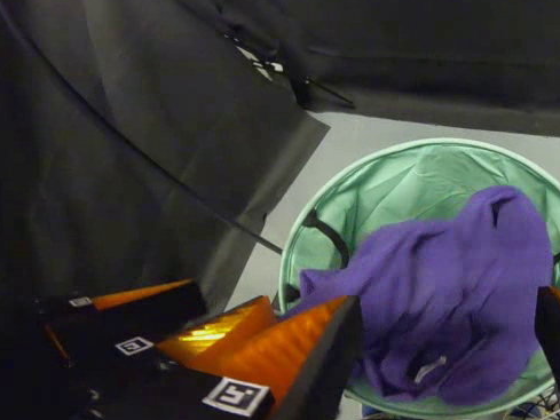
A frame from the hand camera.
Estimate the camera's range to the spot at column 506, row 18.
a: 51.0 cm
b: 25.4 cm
a
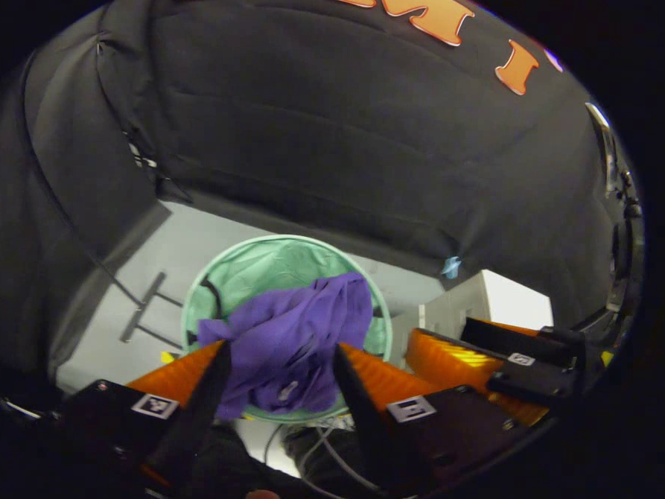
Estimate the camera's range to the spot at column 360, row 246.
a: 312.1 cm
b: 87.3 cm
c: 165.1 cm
b
